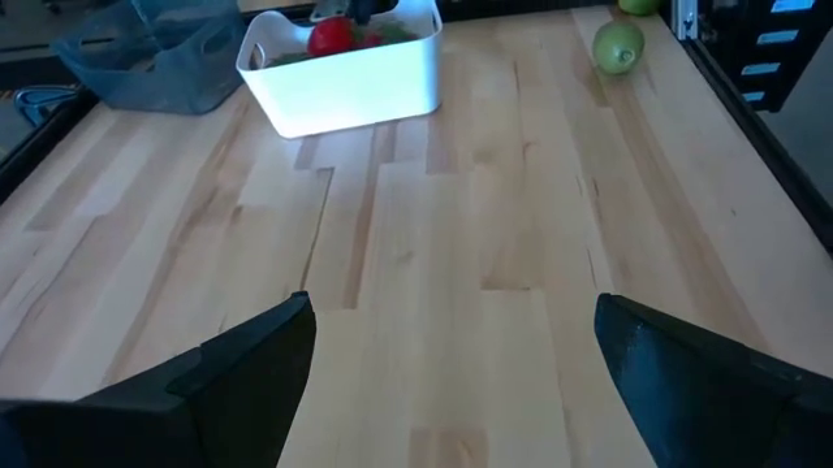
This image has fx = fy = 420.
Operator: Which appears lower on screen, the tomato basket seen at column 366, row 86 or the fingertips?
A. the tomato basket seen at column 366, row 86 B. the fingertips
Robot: B
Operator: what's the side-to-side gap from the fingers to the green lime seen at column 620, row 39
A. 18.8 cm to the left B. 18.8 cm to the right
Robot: B
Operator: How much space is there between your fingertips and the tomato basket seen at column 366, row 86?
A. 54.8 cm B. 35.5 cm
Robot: B
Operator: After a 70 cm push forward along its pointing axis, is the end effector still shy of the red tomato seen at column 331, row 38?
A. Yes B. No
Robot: B
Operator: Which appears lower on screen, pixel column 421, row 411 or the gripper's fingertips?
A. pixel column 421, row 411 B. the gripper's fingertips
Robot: A
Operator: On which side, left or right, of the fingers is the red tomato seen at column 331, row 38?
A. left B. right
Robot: A
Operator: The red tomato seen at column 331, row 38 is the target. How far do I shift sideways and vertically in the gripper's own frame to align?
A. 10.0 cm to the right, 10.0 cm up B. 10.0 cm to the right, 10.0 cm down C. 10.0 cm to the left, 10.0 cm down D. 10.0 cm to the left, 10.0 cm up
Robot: D
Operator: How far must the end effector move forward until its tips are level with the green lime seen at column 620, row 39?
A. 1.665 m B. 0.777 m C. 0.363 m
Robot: C
